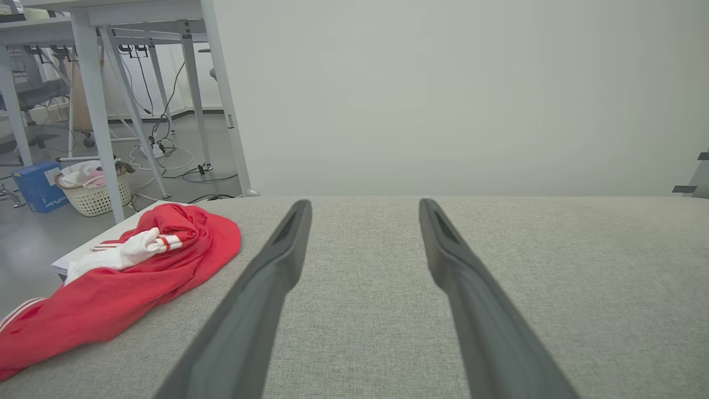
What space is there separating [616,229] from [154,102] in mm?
3053

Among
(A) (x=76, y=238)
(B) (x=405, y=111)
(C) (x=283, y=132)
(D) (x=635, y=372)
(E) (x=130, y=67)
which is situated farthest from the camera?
(E) (x=130, y=67)

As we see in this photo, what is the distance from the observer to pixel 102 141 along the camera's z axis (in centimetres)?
87.8

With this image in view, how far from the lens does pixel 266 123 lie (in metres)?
0.681

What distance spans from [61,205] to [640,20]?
2152 millimetres

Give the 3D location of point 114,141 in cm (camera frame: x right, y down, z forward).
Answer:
(-199.8, -41.1, 218.2)

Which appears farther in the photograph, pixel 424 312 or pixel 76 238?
pixel 76 238

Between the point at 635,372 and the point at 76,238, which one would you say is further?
the point at 76,238

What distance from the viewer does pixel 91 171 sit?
117.4 cm

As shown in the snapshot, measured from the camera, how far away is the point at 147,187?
1.387 meters

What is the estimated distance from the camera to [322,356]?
0.223 meters

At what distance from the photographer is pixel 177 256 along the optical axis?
0.284 metres

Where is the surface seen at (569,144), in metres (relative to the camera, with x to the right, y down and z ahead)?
(0.518, -0.109, 0.631)

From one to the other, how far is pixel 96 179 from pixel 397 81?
1329 millimetres

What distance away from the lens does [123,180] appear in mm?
1199

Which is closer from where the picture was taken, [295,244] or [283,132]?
[295,244]

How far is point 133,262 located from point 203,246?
0.215 ft

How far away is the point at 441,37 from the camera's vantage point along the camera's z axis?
1.812 ft

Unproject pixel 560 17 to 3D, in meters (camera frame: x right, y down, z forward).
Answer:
(0.410, -0.343, 0.513)

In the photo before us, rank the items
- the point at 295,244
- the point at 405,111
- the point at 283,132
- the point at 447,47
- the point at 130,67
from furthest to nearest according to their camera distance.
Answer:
the point at 130,67 → the point at 283,132 → the point at 405,111 → the point at 447,47 → the point at 295,244

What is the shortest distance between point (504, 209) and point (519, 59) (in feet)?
1.152

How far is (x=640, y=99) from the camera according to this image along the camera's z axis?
1.864 feet

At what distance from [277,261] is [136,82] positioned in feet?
9.694
